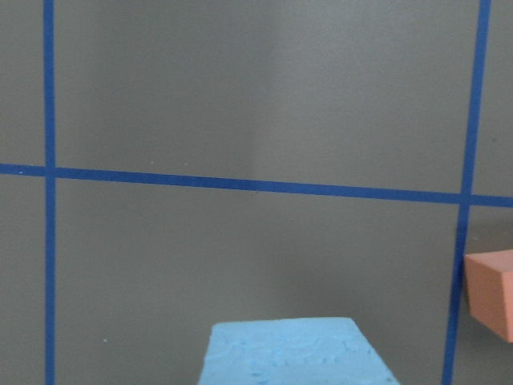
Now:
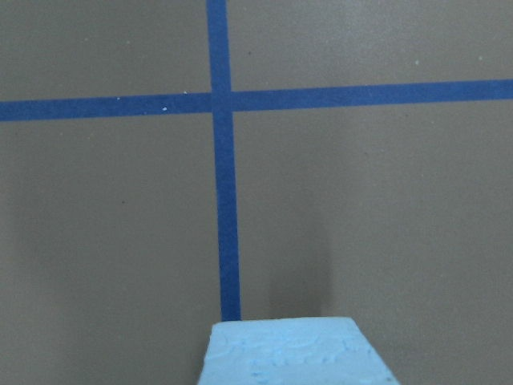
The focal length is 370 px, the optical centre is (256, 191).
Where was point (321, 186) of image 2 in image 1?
[100, 220]
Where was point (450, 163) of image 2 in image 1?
[167, 216]
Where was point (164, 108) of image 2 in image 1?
[22, 171]
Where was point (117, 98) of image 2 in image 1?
out of view
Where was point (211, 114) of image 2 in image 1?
[45, 177]
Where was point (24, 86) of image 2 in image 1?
out of view
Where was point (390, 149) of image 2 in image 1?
[137, 205]
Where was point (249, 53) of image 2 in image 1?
[67, 147]
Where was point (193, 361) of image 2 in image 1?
[31, 300]
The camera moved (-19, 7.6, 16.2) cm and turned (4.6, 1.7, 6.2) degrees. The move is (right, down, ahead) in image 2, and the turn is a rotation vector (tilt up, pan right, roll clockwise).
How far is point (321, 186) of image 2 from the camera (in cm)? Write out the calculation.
Same point in image 1: (100, 220)
Lens distortion: small
With the camera's turn undone = (100, 220) rotated by (-4.6, -1.7, -6.2) degrees = (91, 268)
Disparity in x = 91 - 321 = -230 px
Pixels from centre = 91 - 256 = -165 px
Depth = (focal length · move right - pixels from centre · move ahead) / disparity = (370 · (-19) - (-165) · 16.2) / (-230) = (-7030 - (-2673)) / (-230) = -4357 / (-230) = 18.9 cm
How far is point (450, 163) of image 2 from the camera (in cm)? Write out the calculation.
Same point in image 1: (167, 216)
Lens distortion: small
With the camera's turn undone = (167, 216) rotated by (-4.6, -1.7, -6.2) degrees = (159, 257)
Disparity in x = 159 - 450 = -291 px
Pixels from centre = 159 - 256 = -97 px
Depth = (focal length · move right - pixels from centre · move ahead) / disparity = (370 · (-19) - (-97) · 16.2) / (-291) = (-7030 - (-1571.4)) / (-291) = -5458.6 / (-291) = 18.8 cm
